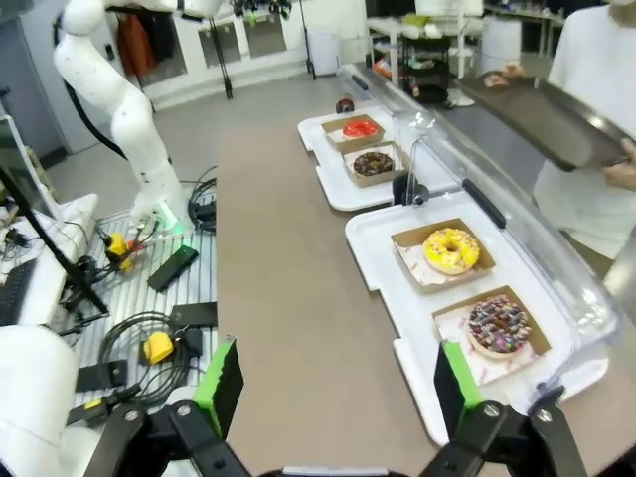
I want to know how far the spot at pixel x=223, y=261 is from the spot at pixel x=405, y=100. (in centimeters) About 49.7 centimeters, straight-line.
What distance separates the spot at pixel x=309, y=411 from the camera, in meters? Depth: 0.455 meters.
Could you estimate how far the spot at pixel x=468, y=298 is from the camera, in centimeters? Around 51.1 centimeters.
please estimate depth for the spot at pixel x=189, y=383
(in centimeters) Somewhere near 65.9 centimeters.
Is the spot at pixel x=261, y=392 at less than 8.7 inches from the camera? No
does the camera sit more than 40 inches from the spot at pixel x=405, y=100 No
